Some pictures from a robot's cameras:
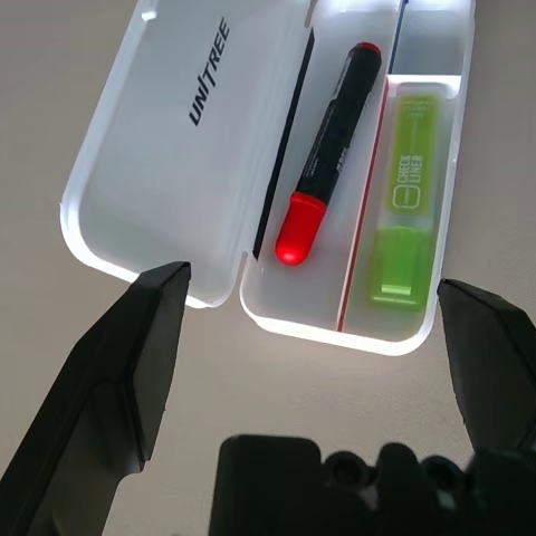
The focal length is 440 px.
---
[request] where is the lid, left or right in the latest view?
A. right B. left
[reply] B. left
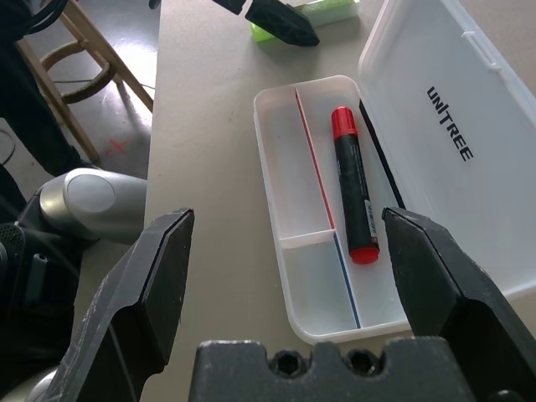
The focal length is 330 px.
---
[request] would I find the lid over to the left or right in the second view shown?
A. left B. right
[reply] B. right
